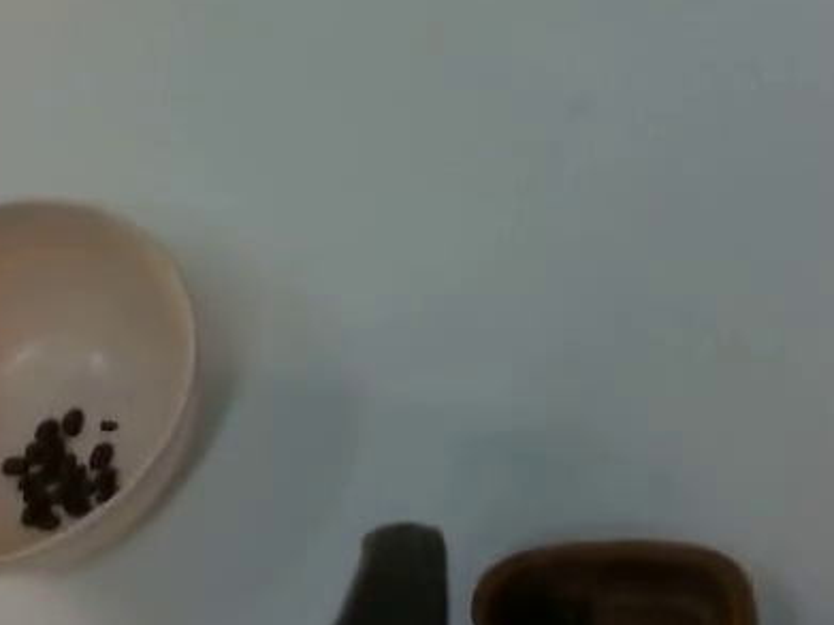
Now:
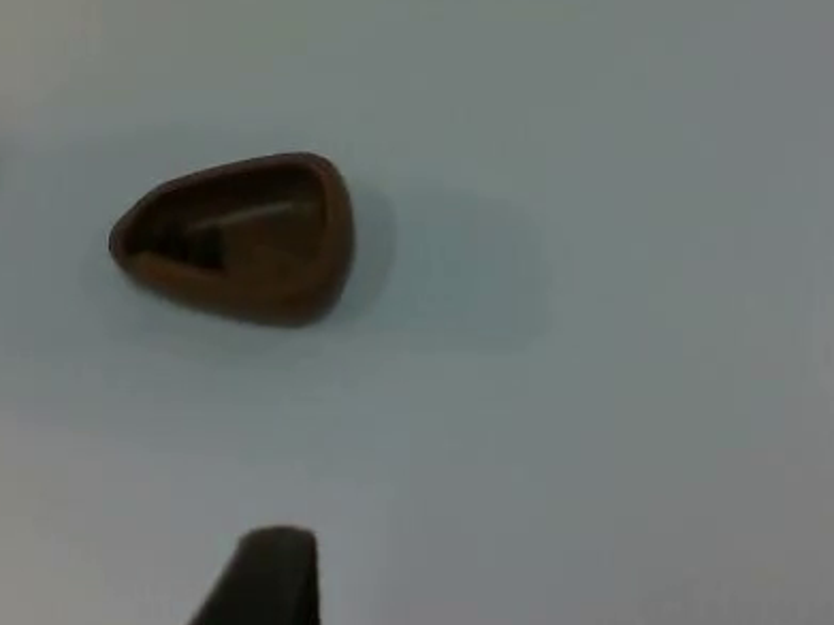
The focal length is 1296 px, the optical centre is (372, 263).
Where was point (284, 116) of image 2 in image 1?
[682, 450]
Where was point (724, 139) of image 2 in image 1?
out of view
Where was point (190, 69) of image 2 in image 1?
[582, 351]
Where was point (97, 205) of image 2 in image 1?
[458, 521]
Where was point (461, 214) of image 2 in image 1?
out of view
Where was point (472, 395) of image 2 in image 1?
out of view
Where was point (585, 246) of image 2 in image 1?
out of view
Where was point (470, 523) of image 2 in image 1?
out of view
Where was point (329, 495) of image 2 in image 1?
out of view
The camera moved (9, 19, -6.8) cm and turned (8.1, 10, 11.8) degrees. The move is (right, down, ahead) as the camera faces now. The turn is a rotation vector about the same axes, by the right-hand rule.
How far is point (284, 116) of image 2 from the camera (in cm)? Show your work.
In image 1: (682, 450)
Lens distortion: small
With the camera's turn undone = (682, 450) rotated by (-8.1, -10, -11.8) degrees = (507, 588)
Parallax in y = 588 − 116 = 472 px
Pixels from centre = 588 − 263 = 325 px
Depth = (focal length × move down − pixels from centre × move ahead) ÷ parallax = (1296 × 19 − 325 × (-6.8)) ÷ 472 = (24624 − (-2210)) ÷ 472 = 26834 ÷ 472 = 56.9 cm
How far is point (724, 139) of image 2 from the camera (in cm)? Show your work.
In image 1: out of view, so can't triangulate
Depth by eye ≈ 53.8 cm
